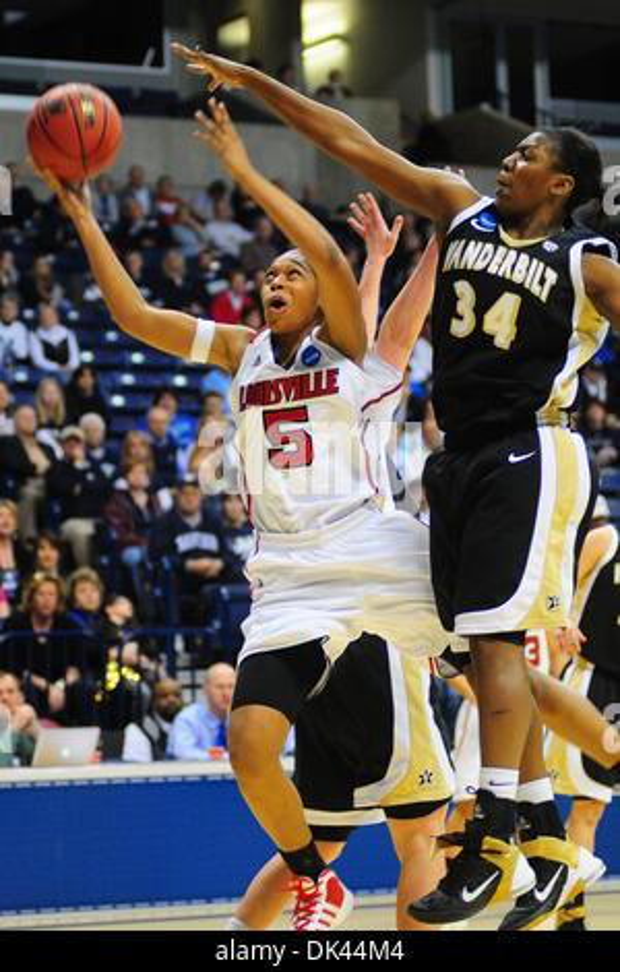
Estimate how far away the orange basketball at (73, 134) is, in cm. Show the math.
Endpoints: (73, 83), (73, 185)
Real size ~ 30.3 cm
Apparent size = 185 - 83 = 102 px
Focal length ~ 1840 px
Depth = focal length * real size / apparent size = 1840 * 30.3 / 102 = 546.6 cm
